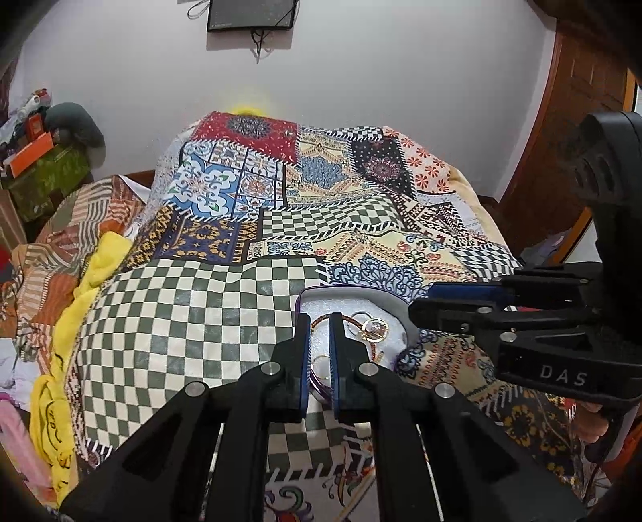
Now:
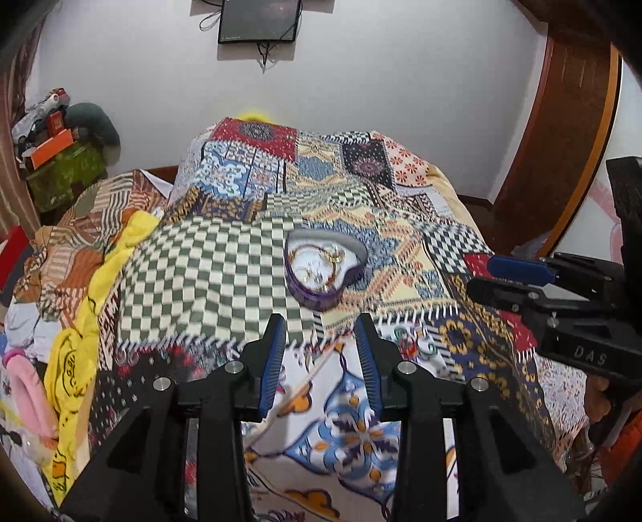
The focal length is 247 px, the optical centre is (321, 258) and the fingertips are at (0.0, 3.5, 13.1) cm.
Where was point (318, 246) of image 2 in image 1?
[346, 314]
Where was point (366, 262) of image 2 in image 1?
[413, 332]
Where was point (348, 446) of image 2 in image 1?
out of view
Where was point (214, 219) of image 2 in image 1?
[187, 263]
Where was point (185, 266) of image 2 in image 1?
[147, 349]
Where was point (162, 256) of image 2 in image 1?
[117, 328]
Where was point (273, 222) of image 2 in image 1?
[274, 265]
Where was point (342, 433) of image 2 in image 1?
out of view
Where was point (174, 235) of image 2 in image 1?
[132, 293]
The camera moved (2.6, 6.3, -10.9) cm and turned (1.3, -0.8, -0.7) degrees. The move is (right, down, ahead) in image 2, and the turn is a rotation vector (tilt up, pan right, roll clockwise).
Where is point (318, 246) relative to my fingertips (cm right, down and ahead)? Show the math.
In image 1: (346, 314)
Lens distortion: small
With the camera's turn undone = (346, 314) rotated by (-1.3, 0.8, 0.7) degrees = (349, 320)
Shift in y = 320 - 246 = 74 px
Pixels from centre = 320 - 258 = 62 px
Depth = (focal length × move down - pixels from centre × move ahead) / shift = (247 × 6.3 - 62 × (-10.9)) / 74 = (1556.1 - (-675.8)) / 74 = 2231.9 / 74 = 30.2 cm
Right of the camera = (x - centre x) × depth / focal length = (318 - 321) × 30.2 / 247 = -0.4 cm
Down from the camera = (y - centre y) × depth / focal length = (246 - 258) × 30.2 / 247 = -1.5 cm
From the fingertips = (right, down, depth) - fingertips = (-0.4, -1.5, 30.2) - (0.0, 3.5, 13.1) = (-0.4, -5.0, 17.1) cm
Is that point where the fingertips would close? no
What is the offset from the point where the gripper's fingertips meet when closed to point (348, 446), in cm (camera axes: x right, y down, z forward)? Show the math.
In image 1: out of view, so can't triangulate
Estimated depth ≈ 13.4 cm
Right of the camera ≈ 1.8 cm
Down from the camera ≈ 13.0 cm
From the fingertips = (right, down, depth) - fingertips = (1.8, 13.0, 13.4) - (0.0, 3.5, 13.1) = (1.8, 9.5, 0.3) cm
Is that point where the fingertips would close? no
